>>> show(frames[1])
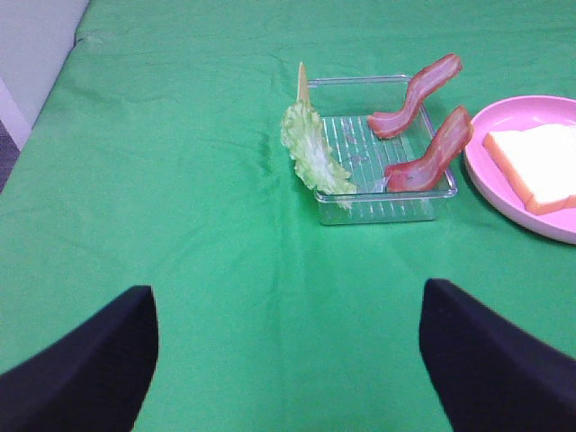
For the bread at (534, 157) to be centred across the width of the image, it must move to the left.
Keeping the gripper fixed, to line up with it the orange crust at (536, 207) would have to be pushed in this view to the left.
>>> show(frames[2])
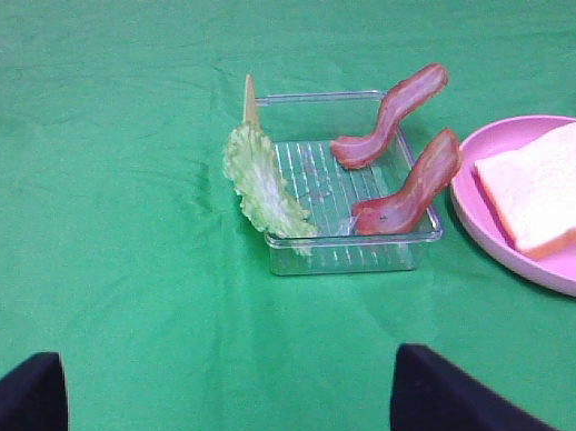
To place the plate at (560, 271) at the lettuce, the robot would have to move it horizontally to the left in the image.
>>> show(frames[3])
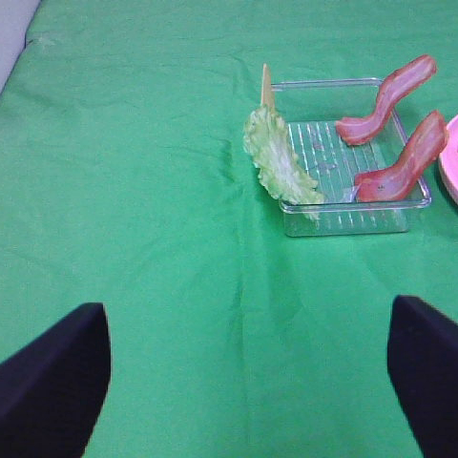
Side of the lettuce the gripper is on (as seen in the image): left
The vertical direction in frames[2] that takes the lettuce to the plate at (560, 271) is down.
